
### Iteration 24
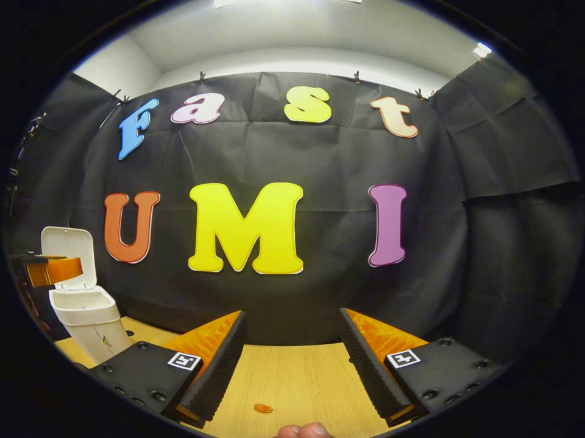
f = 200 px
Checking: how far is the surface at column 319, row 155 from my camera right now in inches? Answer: 22.3 inches

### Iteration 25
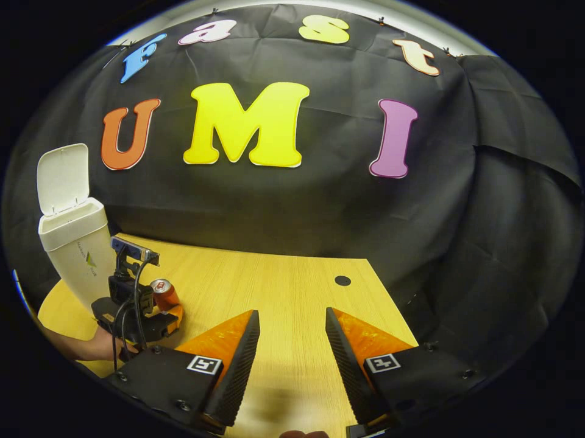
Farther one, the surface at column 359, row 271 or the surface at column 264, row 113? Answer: The surface at column 359, row 271

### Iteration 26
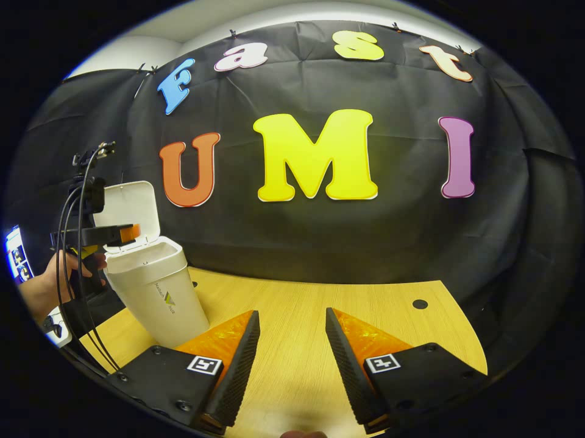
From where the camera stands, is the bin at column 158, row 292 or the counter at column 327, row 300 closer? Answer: The bin

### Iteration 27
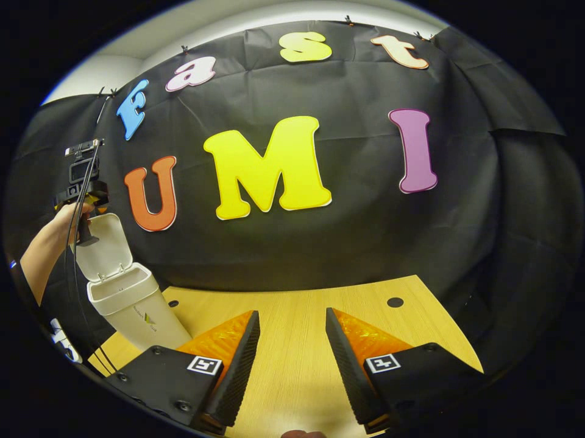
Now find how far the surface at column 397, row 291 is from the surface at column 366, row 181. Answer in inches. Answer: 17.3 inches
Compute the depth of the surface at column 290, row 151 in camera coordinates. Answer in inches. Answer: 18.9 inches

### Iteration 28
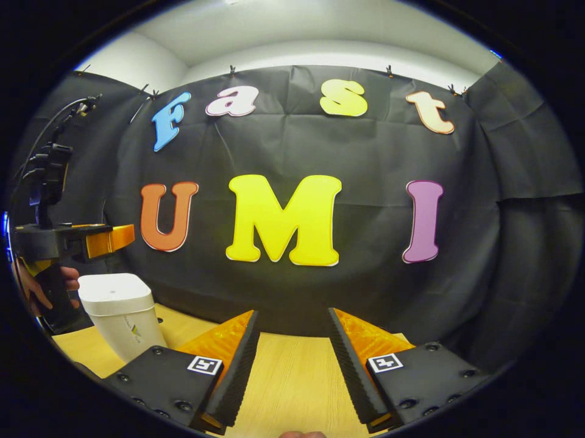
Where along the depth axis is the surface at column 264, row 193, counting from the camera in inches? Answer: 21.6 inches
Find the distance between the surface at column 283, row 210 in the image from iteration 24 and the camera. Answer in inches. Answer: 20.8 inches
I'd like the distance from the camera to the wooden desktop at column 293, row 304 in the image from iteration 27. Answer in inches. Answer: 23.7 inches
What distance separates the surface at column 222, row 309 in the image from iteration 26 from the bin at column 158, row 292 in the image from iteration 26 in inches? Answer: 11.1 inches
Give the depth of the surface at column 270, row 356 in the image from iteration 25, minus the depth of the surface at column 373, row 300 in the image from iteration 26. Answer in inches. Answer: -9.4 inches
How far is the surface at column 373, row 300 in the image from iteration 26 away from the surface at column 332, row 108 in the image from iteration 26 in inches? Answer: 26.4 inches
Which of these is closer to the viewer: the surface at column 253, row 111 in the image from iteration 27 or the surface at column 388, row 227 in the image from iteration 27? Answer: The surface at column 253, row 111 in the image from iteration 27
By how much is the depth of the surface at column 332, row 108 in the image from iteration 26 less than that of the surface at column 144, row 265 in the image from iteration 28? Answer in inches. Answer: 6.2 inches
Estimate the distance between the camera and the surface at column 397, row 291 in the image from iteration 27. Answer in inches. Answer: 22.1 inches
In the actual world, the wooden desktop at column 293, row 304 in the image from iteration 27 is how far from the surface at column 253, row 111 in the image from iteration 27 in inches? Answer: 27.5 inches
